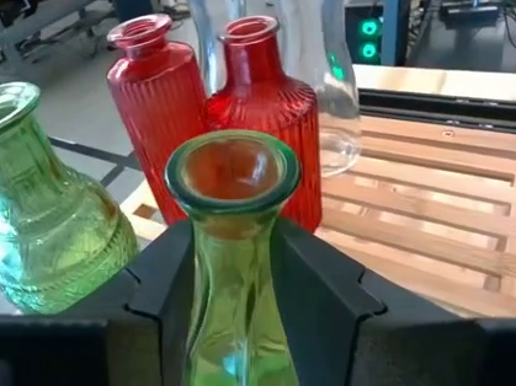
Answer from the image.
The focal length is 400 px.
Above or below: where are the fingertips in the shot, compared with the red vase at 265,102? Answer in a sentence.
The fingertips appear below the red vase at 265,102 in the shot.
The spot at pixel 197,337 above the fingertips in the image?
No.
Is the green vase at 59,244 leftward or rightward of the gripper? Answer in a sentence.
For alignment with the green vase at 59,244, the direction of travel is left.
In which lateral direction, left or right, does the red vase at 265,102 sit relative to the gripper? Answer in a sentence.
With the gripper as reference, the red vase at 265,102 sits to the right.
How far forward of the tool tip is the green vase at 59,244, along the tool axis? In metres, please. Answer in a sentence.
In the gripper's forward direction, the gap from the tips to the green vase at 59,244 measures 0.053 m.
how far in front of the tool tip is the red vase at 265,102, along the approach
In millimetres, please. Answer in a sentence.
In the gripper's forward direction, the gap from the tips to the red vase at 265,102 measures 98 mm.
